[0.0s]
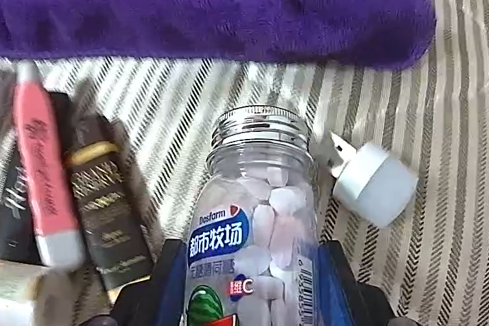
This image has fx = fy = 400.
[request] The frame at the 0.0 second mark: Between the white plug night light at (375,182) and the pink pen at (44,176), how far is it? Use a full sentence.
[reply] In the real scene, the pink pen at (44,176) and the white plug night light at (375,182) are separated by 11.6 cm, point to point.
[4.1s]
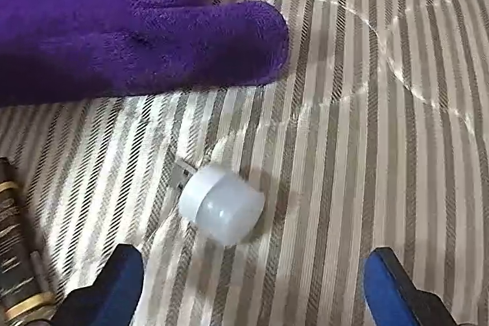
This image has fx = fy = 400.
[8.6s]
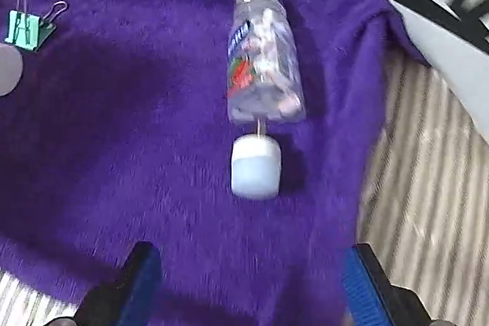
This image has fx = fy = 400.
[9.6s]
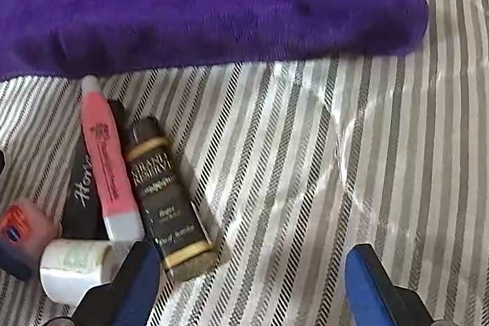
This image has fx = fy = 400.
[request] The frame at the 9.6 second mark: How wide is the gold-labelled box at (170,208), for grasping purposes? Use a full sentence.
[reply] A gripper closing on the gold-labelled box at (170,208) needs an opening of about 2.3 cm.
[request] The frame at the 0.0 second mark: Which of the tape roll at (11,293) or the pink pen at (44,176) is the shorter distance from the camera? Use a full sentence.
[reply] Between the tape roll at (11,293) and the pink pen at (44,176), the one more in the foreground is the tape roll.
